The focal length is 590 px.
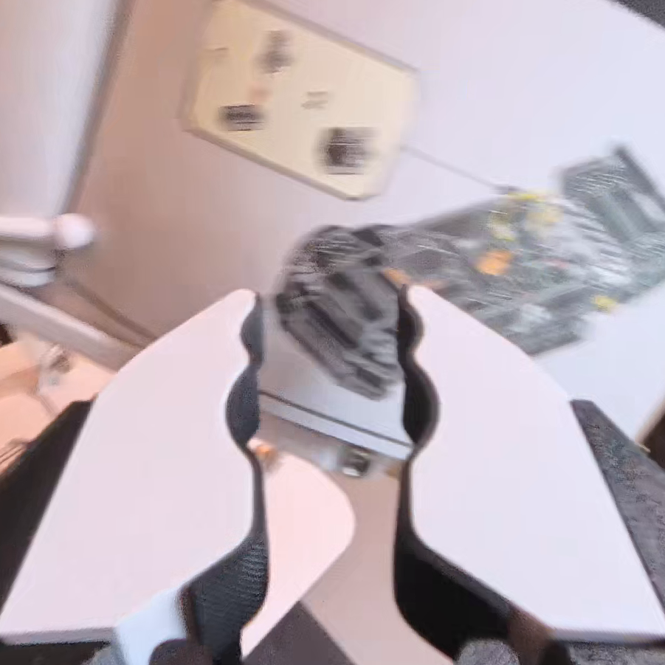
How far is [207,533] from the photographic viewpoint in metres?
0.073

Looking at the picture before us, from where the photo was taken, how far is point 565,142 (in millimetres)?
130

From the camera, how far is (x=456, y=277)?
14.2cm

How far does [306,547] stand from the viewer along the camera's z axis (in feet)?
1.067

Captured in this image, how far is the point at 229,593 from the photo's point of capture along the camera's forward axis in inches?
2.77

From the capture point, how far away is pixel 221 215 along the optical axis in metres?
0.152

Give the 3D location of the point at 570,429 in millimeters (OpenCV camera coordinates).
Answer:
(35, 15, 88)

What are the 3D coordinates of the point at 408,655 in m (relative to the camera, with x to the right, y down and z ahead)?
(0.039, 0.165, 0.303)

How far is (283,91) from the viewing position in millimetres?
137

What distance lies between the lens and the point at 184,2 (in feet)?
0.453

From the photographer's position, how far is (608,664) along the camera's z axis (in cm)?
5.9
